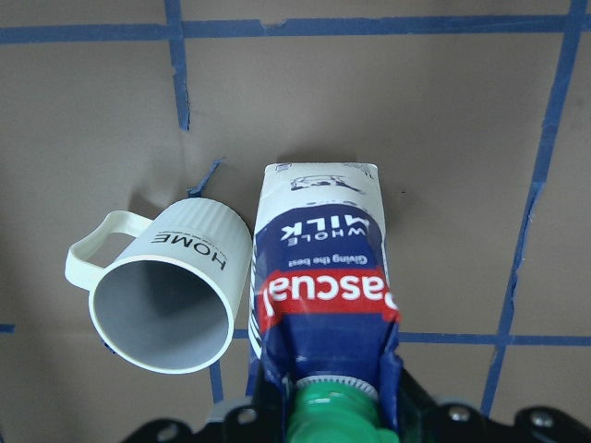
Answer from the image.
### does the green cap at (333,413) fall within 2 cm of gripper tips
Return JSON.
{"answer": false}

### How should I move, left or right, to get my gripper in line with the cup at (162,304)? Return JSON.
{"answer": "left"}

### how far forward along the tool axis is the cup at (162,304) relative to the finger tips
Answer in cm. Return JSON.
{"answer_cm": 14.5}

